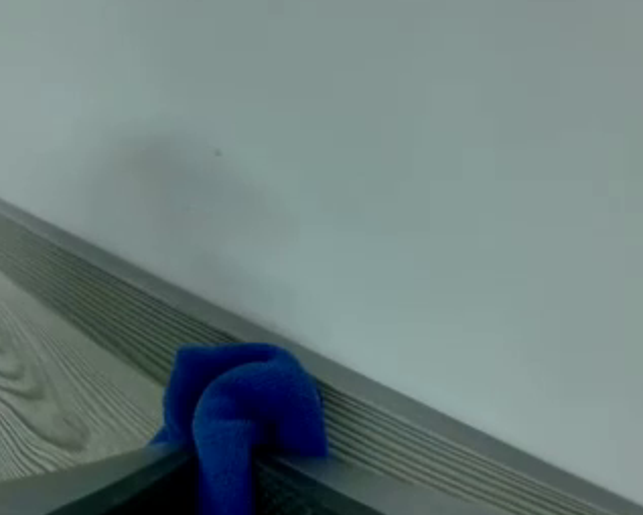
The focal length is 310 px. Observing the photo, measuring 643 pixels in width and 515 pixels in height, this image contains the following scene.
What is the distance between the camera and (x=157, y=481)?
0.06m

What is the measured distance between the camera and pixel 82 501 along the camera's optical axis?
0.04m

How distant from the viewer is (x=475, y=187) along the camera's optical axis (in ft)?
0.69

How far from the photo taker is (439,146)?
0.21 meters

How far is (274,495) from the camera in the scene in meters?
0.07

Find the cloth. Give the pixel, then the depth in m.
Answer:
(230,408), 0.089 m

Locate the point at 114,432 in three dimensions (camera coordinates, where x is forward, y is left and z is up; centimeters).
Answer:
(19.9, 17.6, -15.5)

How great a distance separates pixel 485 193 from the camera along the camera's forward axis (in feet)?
0.69

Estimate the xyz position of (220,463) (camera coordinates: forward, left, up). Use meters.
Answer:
(0.076, 0.028, -0.062)

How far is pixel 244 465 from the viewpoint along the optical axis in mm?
79

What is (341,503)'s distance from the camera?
6.0cm
